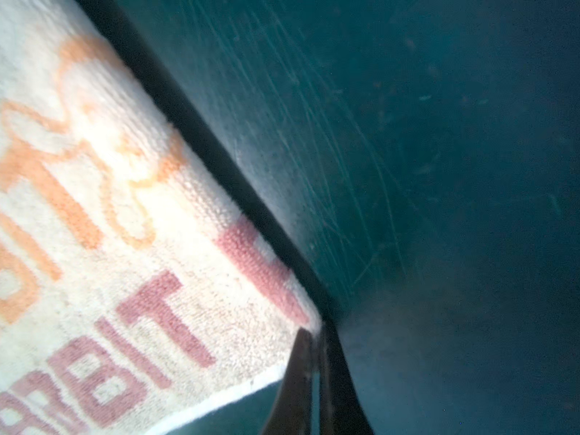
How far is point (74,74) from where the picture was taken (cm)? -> Approximately 7.2cm.
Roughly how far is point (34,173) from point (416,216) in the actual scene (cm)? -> Approximately 12.5cm.
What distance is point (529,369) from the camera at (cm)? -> Approximately 8.4cm.
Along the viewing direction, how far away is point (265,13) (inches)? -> Approximately 2.5in.
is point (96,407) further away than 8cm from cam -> Yes.
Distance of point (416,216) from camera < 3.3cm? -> No.
